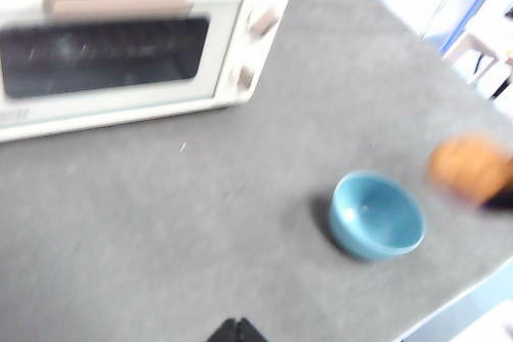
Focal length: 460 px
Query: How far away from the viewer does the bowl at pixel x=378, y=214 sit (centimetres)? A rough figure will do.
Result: The camera is 62 centimetres from the bowl at pixel x=378, y=214.
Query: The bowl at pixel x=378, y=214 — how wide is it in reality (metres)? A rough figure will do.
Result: I'd estimate 0.12 metres.
